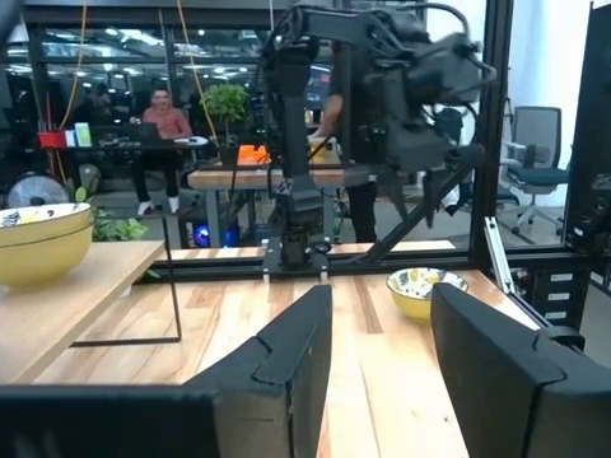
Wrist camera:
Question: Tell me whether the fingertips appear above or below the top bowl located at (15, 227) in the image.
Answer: Below.

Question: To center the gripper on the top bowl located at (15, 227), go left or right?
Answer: Left.

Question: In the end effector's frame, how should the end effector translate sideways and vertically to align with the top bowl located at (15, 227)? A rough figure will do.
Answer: 29 cm left, 6 cm down.

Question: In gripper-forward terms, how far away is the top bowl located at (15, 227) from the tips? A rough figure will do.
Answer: 23 cm.

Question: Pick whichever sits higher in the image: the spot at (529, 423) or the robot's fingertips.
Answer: The robot's fingertips.

